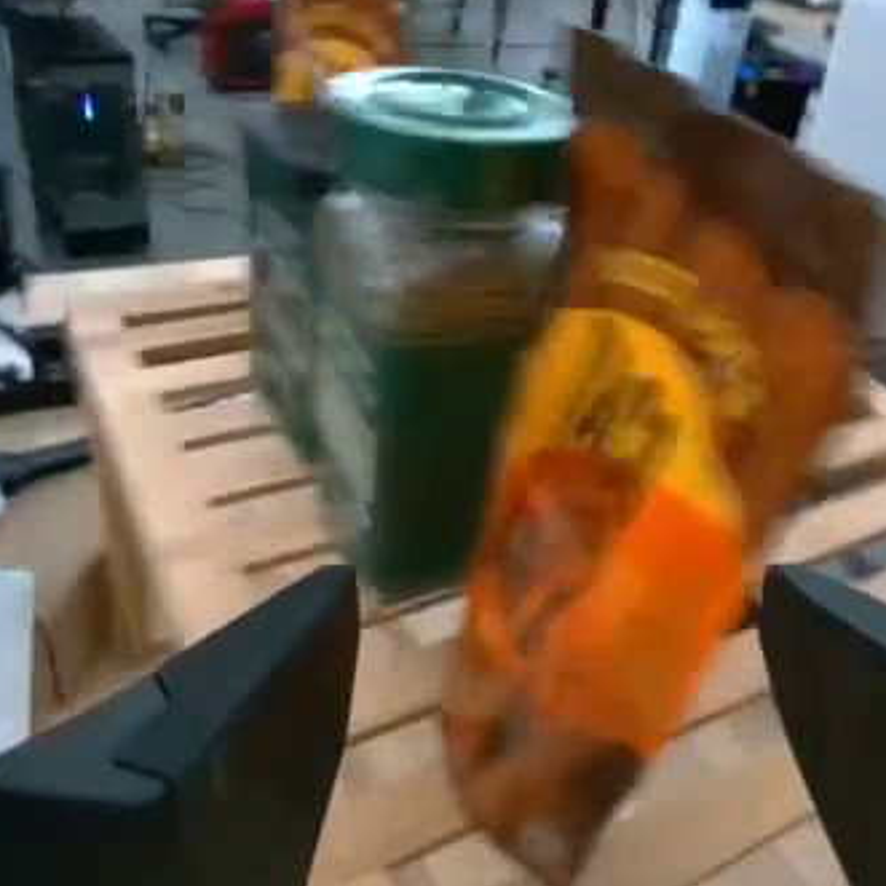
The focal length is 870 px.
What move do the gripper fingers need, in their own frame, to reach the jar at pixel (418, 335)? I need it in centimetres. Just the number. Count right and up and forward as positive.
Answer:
(-2.1, +2.4, +5.2)
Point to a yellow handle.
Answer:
not in this picture
